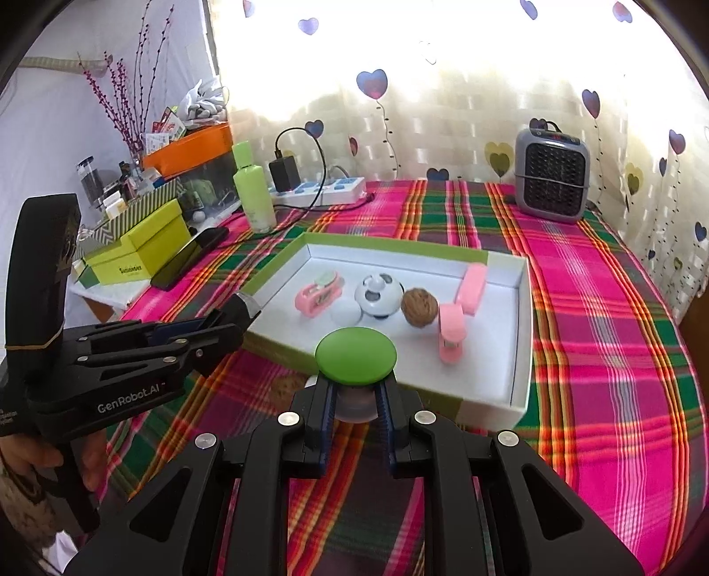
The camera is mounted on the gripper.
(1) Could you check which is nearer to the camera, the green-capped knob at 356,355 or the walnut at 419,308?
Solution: green-capped knob
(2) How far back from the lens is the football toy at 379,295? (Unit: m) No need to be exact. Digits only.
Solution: 0.23
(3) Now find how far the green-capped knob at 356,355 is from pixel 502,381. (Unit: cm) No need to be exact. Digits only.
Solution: 12
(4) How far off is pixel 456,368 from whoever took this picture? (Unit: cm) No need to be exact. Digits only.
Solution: 18
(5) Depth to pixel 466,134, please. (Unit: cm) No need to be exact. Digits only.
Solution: 44
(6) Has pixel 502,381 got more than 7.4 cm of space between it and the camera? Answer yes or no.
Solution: yes
